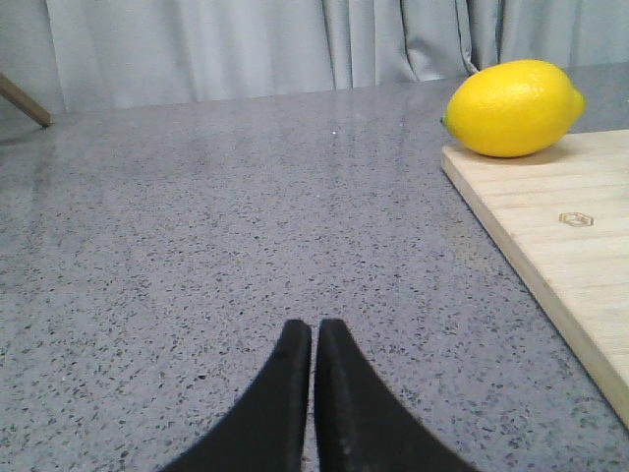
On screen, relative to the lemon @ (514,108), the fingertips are lower.
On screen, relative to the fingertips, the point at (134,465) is lower.
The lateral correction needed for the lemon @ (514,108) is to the right.
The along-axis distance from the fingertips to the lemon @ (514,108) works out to 0.23m.
